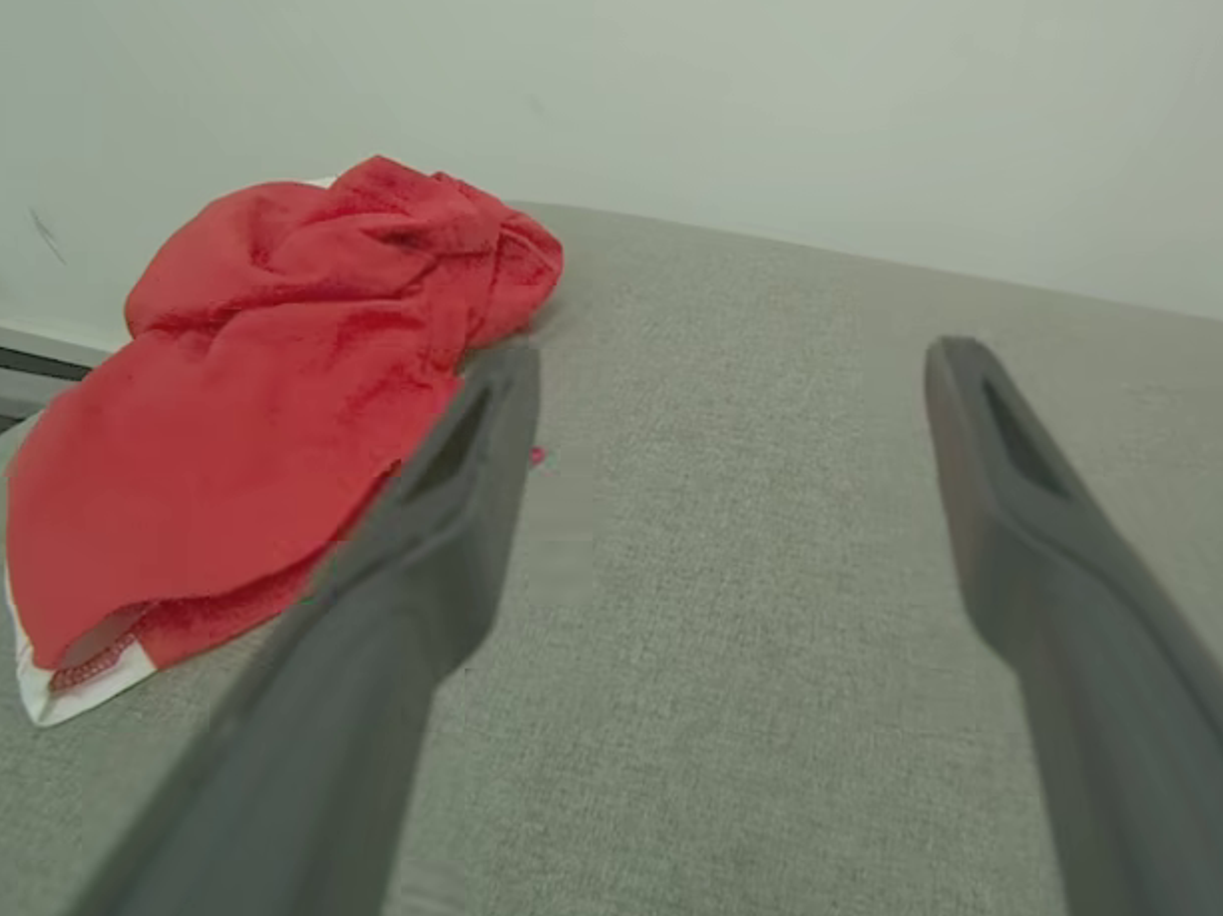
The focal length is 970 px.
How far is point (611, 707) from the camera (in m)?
0.247
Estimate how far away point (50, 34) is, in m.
0.755
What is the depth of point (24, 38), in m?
0.761
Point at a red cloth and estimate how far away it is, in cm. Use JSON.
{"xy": [210, 458], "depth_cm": 29.1}
